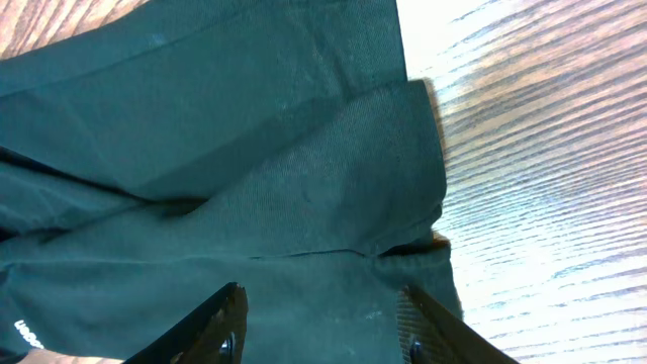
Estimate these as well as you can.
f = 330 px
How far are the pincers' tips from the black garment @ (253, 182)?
approx. 11.4 centimeters
